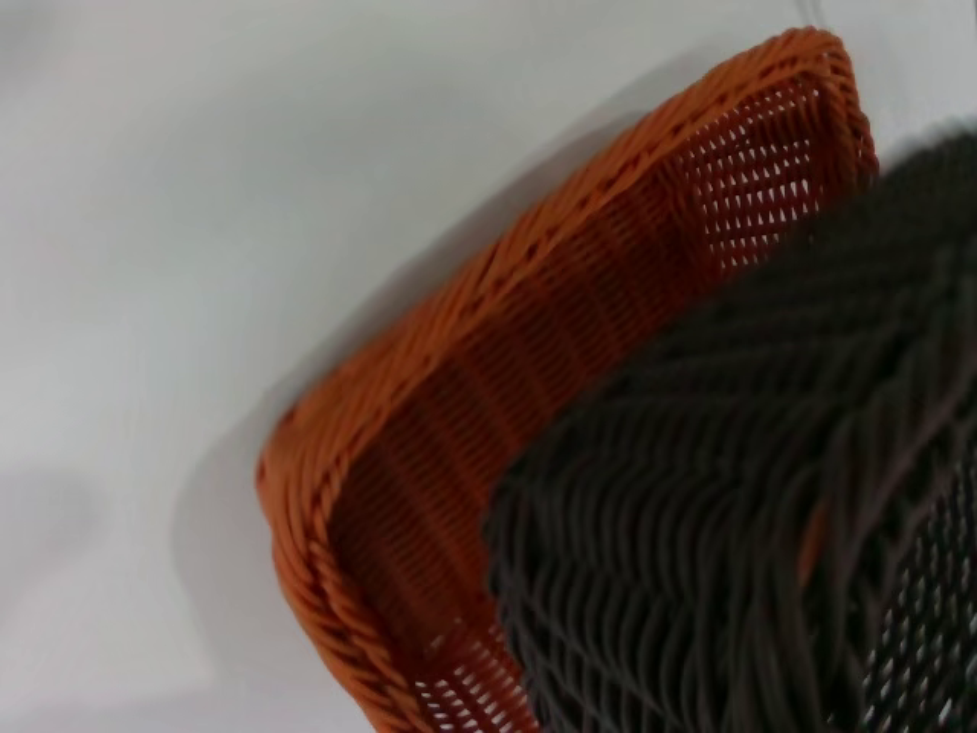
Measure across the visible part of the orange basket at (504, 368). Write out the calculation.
Real span ≈ 24.0 cm
Opposite edges: (343, 684), (714, 68)
Apparent span = √((714 − 343)² + (684 − 68)²) = 719 px
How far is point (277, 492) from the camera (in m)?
0.242
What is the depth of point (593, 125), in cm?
40.2
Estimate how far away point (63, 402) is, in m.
0.281
